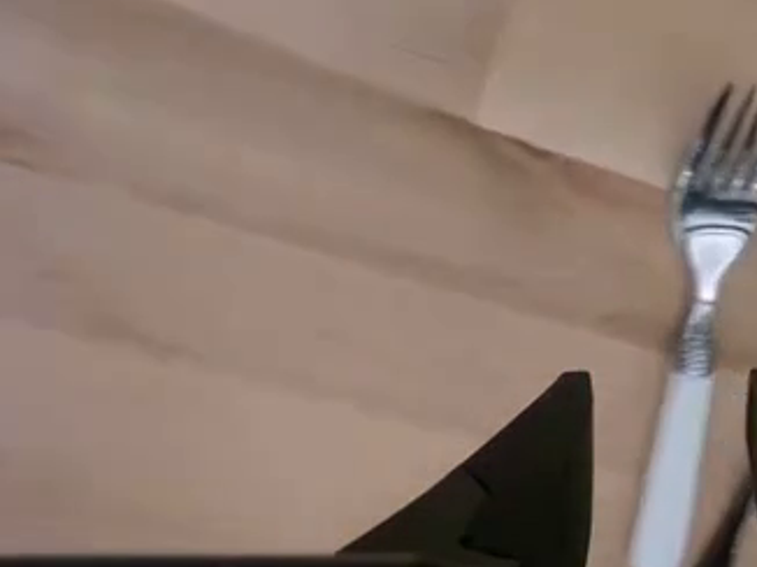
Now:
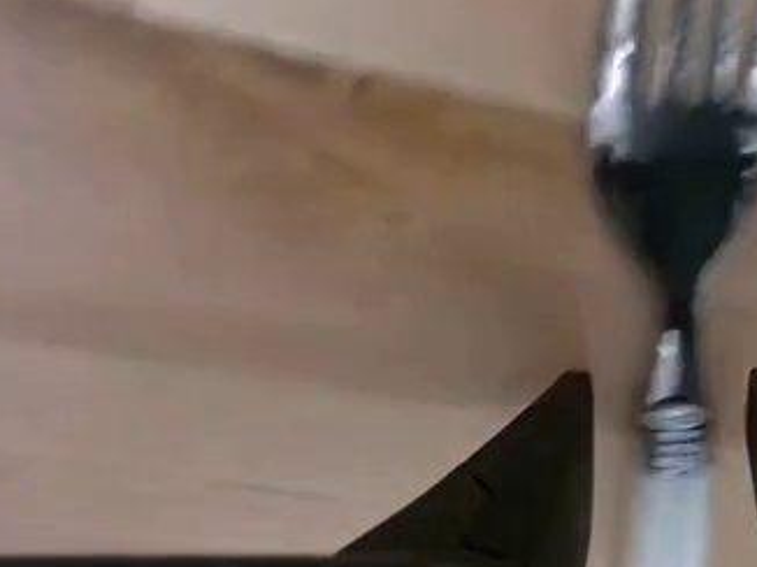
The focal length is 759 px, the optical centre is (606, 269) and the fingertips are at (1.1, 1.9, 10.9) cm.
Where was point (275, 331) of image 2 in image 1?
[499, 276]
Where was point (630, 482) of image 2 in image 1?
[667, 377]
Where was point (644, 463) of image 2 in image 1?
[675, 367]
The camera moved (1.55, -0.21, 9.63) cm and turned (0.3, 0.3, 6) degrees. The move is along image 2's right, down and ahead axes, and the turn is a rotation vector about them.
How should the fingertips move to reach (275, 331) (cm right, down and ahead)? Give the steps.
Same point in image 1: (499, 276)
Lens distortion: small
Without the rotation = (499, 276) rotated by (-0.3, -0.3, -6) degrees = (496, 291)
Disparity in x = 496 − 275 = 221 px
Pixels from centre = 496 − 606 = -110 px
Depth = (focal length × move right − pixels from centre × move ahead) / disparity = (759 × 1.55 − (-110) × 9.63) / 221 = (1176.45 − (-1059.3)) / 221 = 2235.75 / 221 = 10.1 cm
Right of the camera = (x − centre x) × depth / focal length = (275 − 606) × 10.1 / 759 = -4.4 cm
Down from the camera = (y − centre y) × depth / focal length = (331 − 269) × 10.1 / 759 = 0.8 cm
From the fingertips = (right, down, depth) − fingertips = (-4.4, 0.8, 10.1) − (1.1, 1.9, 10.9) = (-5.5, -1.1, -0.8) cm
Would the fingertips close on that exact spot? no
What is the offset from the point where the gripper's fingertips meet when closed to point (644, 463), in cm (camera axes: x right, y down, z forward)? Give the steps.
Same point in image 1: (675, 367)
Lens distortion: small
Without the rotation = (675, 367) rotated by (-0.3, -0.3, -6) degrees = (681, 363)
Disparity in y = 363 − 463 = -100 px
Pixels from centre = 363 − 269 = 94 px
Depth = (focal length × move down − pixels from centre × move ahead) / disparity = (759 × (-0.21) − 94 × 9.63) / (-100) = (-159.39 − 905.22) / (-100) = -1064.61 / (-100) = 10.6 cm
Right of the camera = (x − centre x) × depth / focal length = (644 − 606) × 10.6 / 759 = 0.5 cm
Down from the camera = (y − centre y) × depth / focal length = (463 − 269) × 10.6 / 759 = 2.7 cm
From the fingertips = (right, down, depth) − fingertips = (0.5, 2.7, 10.6) − (1.1, 1.9, 10.9) = (-0.6, 0.8, -0.3) cm
Would the fingertips close on that exact spot? yes
